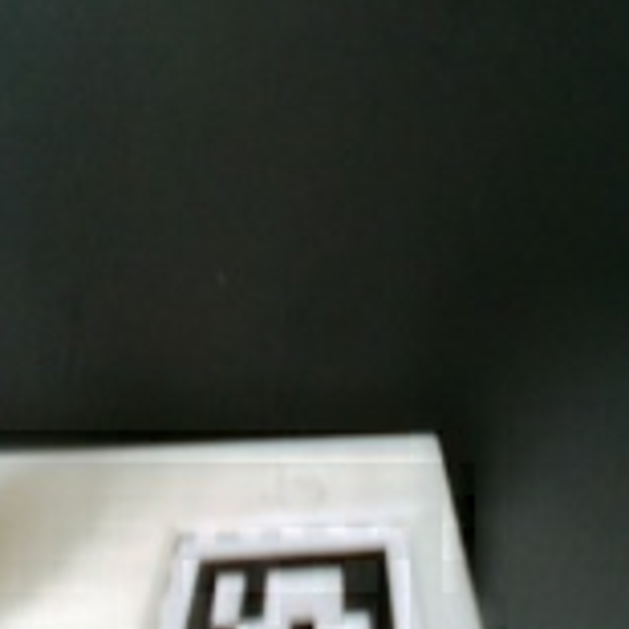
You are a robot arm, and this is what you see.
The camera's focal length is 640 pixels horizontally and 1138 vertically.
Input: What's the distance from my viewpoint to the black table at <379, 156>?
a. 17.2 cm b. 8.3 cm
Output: b
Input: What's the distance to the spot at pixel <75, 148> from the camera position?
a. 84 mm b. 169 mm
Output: a
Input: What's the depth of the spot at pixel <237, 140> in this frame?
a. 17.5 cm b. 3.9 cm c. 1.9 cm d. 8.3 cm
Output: d
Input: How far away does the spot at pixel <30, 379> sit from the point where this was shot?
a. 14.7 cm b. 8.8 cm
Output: b
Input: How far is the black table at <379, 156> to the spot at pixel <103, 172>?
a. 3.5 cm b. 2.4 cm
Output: a
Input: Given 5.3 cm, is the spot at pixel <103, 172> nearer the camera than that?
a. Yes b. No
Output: b
